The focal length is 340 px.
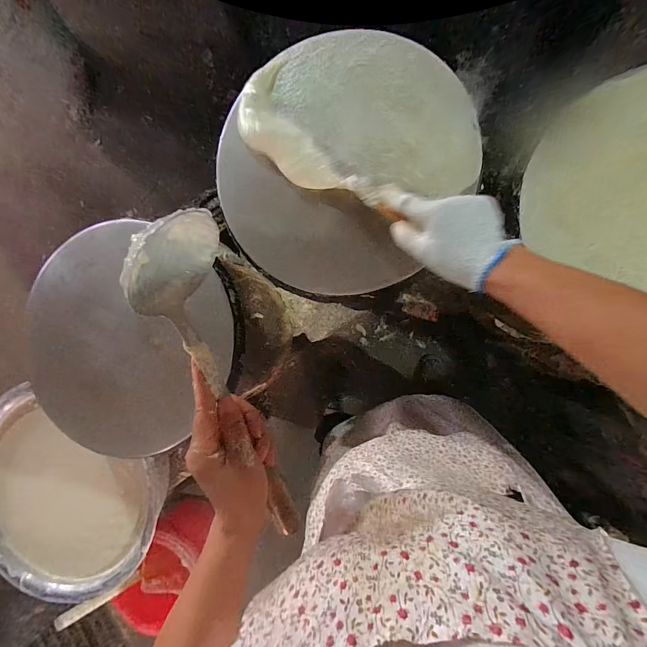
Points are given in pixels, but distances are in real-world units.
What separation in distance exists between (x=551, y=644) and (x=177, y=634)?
311 mm

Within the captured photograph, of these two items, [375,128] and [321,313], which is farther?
[321,313]

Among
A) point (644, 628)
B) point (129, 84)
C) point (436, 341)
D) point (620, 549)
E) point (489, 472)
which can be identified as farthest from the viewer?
point (129, 84)

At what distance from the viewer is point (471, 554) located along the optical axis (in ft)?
0.667

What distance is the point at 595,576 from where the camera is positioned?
0.185 m

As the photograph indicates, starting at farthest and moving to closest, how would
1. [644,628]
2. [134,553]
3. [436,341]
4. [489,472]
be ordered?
1. [436,341]
2. [134,553]
3. [489,472]
4. [644,628]

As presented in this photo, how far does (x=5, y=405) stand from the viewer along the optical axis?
76.3 cm

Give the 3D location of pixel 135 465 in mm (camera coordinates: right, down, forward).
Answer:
(-393, 299, 704)

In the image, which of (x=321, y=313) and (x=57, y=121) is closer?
(x=321, y=313)

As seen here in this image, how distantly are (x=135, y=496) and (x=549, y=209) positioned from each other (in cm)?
91.9

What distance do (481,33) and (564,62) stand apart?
0.187 m

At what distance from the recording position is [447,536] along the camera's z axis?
8.69 inches

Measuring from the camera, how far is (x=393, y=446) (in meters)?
0.495

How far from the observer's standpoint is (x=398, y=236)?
1.407 ft

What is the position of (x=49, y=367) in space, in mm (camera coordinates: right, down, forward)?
(-468, 75, 572)

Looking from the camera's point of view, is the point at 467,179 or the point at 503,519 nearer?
the point at 503,519

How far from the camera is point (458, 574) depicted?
7.60 inches

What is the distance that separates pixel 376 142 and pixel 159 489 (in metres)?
0.783

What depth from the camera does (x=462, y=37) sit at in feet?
2.570

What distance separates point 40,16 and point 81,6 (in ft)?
0.725

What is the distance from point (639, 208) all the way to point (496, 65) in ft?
1.709

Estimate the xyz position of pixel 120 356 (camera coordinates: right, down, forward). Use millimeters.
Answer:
(-351, 57, 581)

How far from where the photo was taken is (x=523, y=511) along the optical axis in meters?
0.266
